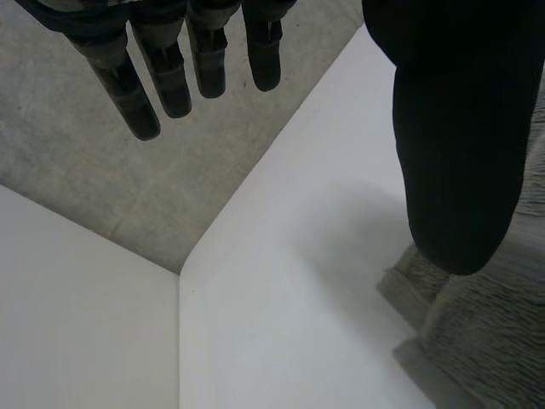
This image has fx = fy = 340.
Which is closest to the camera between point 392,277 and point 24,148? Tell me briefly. Looking at point 392,277 and point 24,148, the camera sits closer to point 392,277.
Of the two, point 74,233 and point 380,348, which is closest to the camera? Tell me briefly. Looking at point 74,233 and point 380,348, what sits nearer the lens is point 380,348.
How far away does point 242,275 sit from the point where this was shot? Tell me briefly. The z-distance from the camera to point 242,275 is 0.420 m.
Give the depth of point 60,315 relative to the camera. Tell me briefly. Point 60,315 lies at roughly 0.369 m from the camera.
